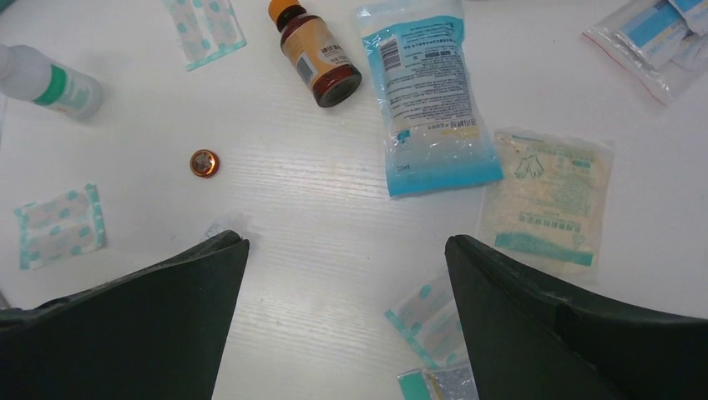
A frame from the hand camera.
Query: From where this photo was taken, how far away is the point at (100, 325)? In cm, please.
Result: Estimated at 6.4cm.
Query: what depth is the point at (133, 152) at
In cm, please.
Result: It's 34.6cm away.
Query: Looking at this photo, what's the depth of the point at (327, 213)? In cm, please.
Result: Roughly 32.0cm.
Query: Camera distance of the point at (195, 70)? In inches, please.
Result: Approximately 13.6in.
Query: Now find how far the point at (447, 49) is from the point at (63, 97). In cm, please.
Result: Around 34.0cm, point to point.
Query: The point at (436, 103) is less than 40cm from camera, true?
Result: Yes
